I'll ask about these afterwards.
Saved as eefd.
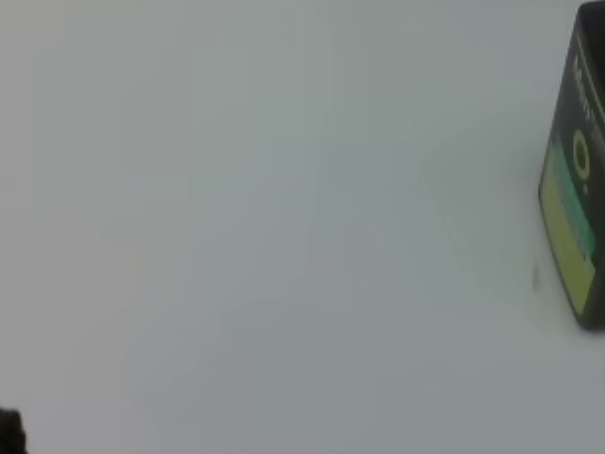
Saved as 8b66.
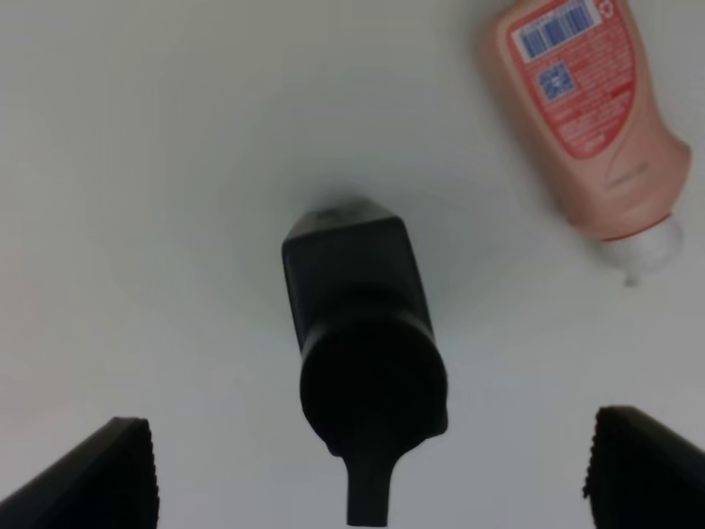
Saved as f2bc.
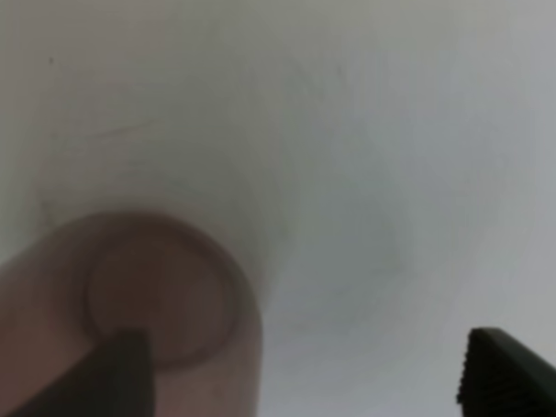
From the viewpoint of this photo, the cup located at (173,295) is 16.0 cm away.
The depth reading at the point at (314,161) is 14.8 cm.
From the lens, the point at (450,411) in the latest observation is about 16.9 cm away.
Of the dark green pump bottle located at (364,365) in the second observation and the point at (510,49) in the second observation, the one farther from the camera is the point at (510,49) in the second observation.
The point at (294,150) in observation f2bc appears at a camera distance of 14.8 cm.
